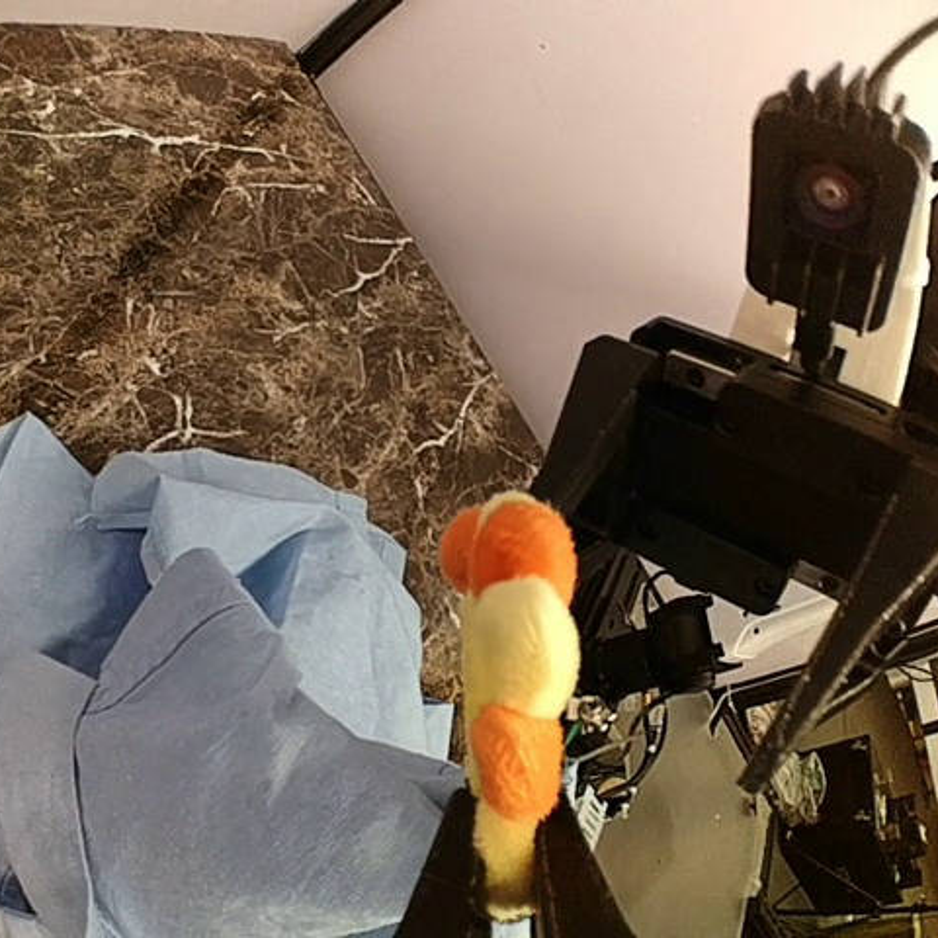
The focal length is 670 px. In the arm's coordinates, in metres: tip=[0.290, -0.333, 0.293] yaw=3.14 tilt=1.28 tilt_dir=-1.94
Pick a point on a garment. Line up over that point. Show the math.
Garment: pixel (190, 743)
Going straight down, the gripper lands at: (182, 841)
Gap right in the image ≈ -0.005 m
Gap up in the image ≈ 0.026 m
Image right, in the arm's axes = (cos(yaw), sin(yaw)) = (cos(3.14), sin(3.14)) = (-1.000, 0.002)
Image up, in the arm's axes = (-sin(yaw), cos(yaw)) = (-0.002, -1.000)
Move = gap right × image right + gap up × image up = -0.005 × (-1.000, 0.002) + 0.026 × (-0.002, -1.000) = (0.005, -0.026) m
Target = tip + move = (0.290, -0.333) + (0.005, -0.026) = (0.295, -0.359) m
Distance to move = √(0.005² + (-0.026)²) = 0.026 m
Lined up before the move (within 0.02 m)? 0.026 ≥ 0.02, so no
